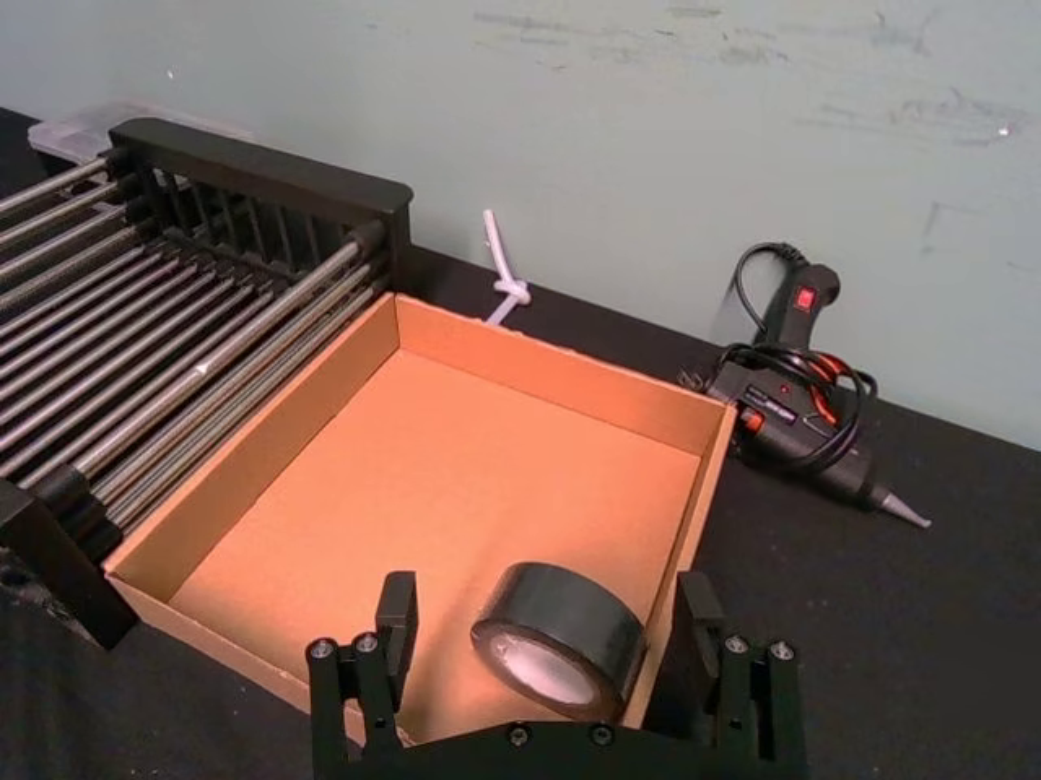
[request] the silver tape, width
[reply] about 5.4 cm
